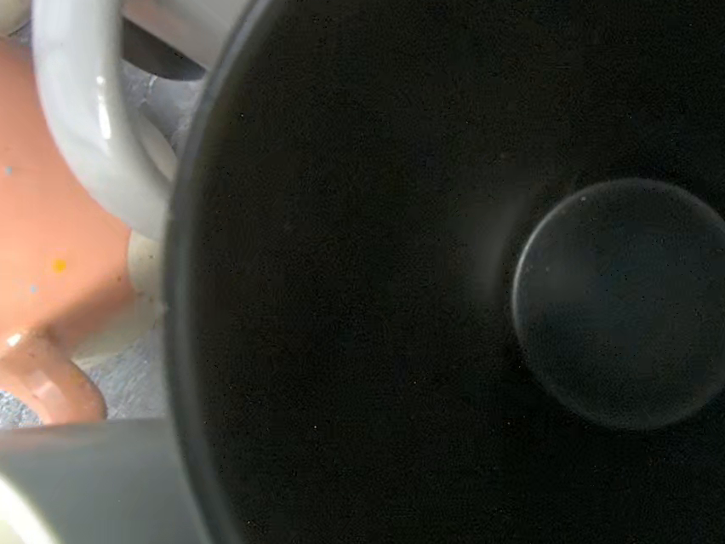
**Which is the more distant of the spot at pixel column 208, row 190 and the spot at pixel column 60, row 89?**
The spot at pixel column 60, row 89.

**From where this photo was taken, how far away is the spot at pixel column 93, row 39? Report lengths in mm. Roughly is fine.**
Around 95 mm.

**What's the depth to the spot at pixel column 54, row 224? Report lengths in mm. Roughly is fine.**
Around 160 mm.

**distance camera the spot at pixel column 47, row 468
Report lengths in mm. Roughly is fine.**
Around 96 mm.

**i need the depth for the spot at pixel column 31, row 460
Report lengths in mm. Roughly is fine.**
Around 97 mm.

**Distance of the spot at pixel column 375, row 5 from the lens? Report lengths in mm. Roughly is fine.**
Around 71 mm.

